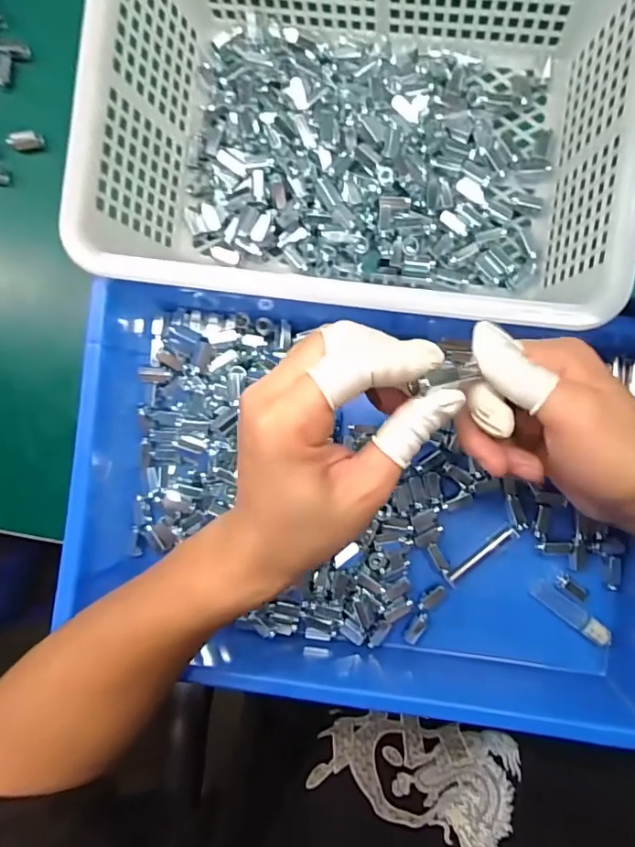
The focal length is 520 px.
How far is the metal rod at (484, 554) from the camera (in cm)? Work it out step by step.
Endpoints: (446, 581), (515, 529)
Physical size ≈ 5.9 cm
Apparent size = √((515 - 446)² + (581 - 529)²) = 86 px
Depth = focal length × physical size / apparent size = 520 × 5.9 / 86 = 35.7 cm
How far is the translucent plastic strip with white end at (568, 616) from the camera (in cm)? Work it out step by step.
Endpoints: (536, 584), (610, 644)
Physical size ≈ 6.4 cm
Apparent size = √((610 - 536)² + (644 - 584)²) = 95 px
Depth = focal length × physical size / apparent size = 520 × 6.4 / 95 = 35.0 cm
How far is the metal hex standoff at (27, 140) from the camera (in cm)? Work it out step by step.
Endpoints: (7, 144), (44, 139)
Physical size ≈ 2.8 cm
Apparent size = √((44 - 7)² + (144 - 139)²) = 37 px
Depth = focal length × physical size / apparent size = 520 × 2.8 / 37 = 39.4 cm
